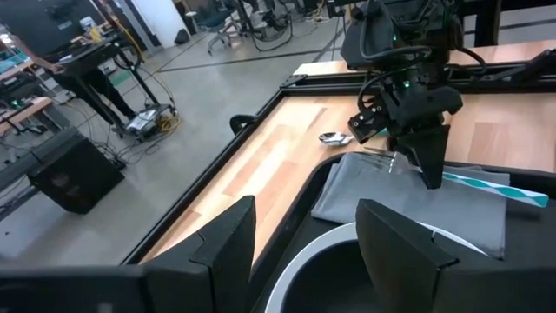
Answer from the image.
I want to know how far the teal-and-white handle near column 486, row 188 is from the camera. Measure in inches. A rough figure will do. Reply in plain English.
14 inches from the camera.
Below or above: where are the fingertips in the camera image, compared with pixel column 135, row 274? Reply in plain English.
In the camera image, the fingertips are above pixel column 135, row 274.
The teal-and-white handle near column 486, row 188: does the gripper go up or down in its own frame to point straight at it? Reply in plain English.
In the gripper's own frame, the vertical direction toward the teal-and-white handle near column 486, row 188 is down.
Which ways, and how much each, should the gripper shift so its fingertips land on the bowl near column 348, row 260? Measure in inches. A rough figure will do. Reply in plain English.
To get to the bowl near column 348, row 260: 2 inches right, 6 inches down and 6 inches forward.
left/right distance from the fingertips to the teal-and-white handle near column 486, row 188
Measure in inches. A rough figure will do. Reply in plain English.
Just about 10 inches right.
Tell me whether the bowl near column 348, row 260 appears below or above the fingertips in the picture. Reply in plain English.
In the picture, the bowl near column 348, row 260 is below the fingertips.
